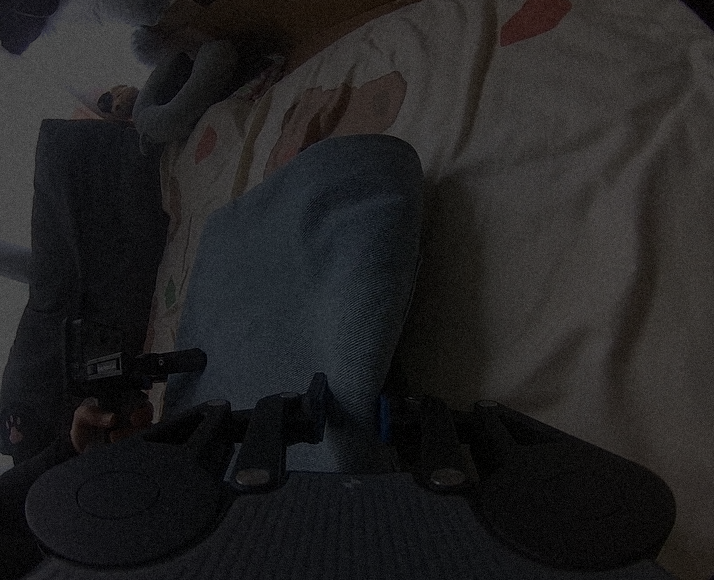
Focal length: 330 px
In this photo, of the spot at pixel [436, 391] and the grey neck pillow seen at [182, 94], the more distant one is the grey neck pillow seen at [182, 94].
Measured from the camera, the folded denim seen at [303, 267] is 16.5 cm away.
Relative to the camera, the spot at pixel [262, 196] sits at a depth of 21.5 cm.
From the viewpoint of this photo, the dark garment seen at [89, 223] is 60.6 cm away.
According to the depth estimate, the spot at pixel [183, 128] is 54.9 cm from the camera.
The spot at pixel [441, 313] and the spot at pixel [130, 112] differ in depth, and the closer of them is the spot at pixel [441, 313].
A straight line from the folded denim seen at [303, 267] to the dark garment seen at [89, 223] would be 78.0 cm long.
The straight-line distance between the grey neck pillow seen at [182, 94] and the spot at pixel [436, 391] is 68.4 cm.
